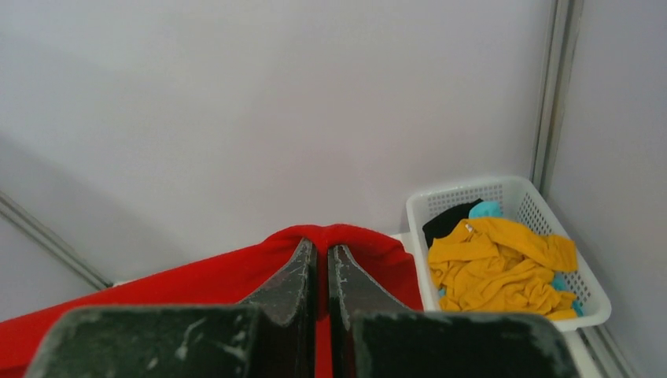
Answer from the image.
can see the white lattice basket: yes
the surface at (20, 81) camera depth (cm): 60.9
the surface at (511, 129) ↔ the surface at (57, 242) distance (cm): 113.0
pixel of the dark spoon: not in frame
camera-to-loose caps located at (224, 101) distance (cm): no loose caps in this image
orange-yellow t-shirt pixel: (495, 264)
